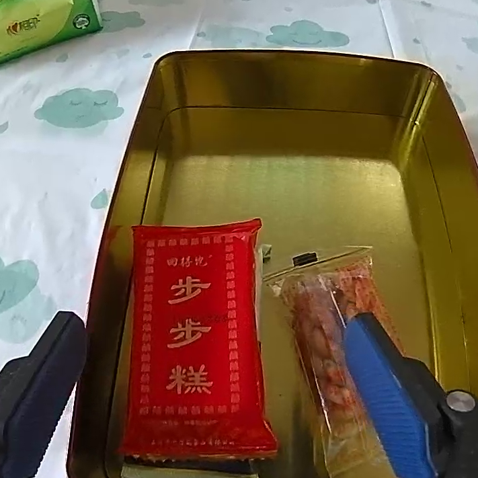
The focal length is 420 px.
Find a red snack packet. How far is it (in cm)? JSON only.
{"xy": [193, 366], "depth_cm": 15.7}
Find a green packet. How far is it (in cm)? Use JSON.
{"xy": [40, 2], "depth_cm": 30.8}
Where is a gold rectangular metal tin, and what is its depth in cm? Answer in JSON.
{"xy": [343, 150], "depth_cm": 25.1}
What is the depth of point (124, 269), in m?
0.181
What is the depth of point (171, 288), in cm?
17.7
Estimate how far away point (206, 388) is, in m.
0.152
